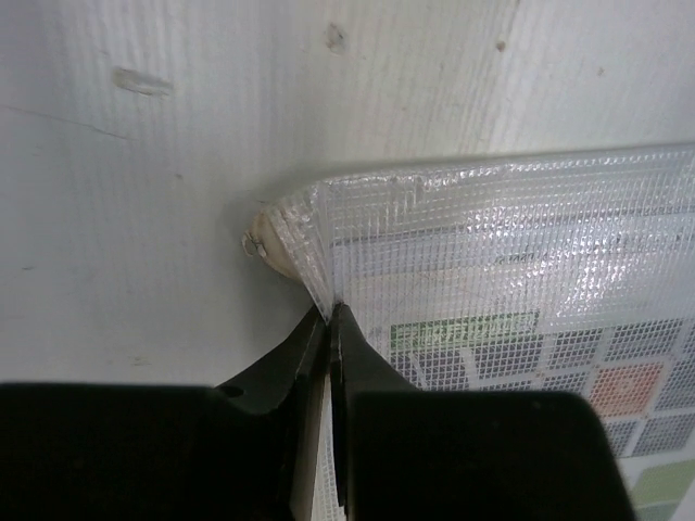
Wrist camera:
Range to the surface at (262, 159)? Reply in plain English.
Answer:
Depth: 12.2cm.
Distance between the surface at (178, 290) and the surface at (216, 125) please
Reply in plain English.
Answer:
I'd say 5.5cm.
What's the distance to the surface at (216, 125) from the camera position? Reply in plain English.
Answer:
Its depth is about 11.6cm.
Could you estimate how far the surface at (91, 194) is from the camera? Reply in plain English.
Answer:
11.9cm from the camera.
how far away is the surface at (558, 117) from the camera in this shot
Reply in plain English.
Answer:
Approximately 13.2cm.
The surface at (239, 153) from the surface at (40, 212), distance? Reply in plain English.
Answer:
Best guess: 5.8cm.
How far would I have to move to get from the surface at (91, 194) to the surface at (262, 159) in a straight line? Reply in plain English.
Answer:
Approximately 4.9cm.
